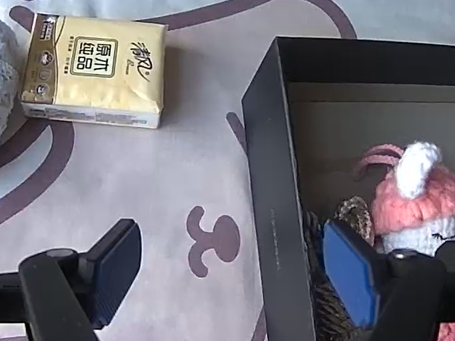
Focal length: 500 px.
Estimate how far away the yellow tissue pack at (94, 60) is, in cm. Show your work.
Physical size ≈ 5.5 cm
Opposite edges: (89, 121), (98, 19)
Size in pixels = √((98 - 89)² + (121 - 19)²) = 102 px
Depth = focal length × physical size / size in pixels = 500 × 5.5 / 102 = 27.0 cm
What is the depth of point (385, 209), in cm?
22.7
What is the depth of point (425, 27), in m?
0.343
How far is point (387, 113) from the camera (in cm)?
30.1
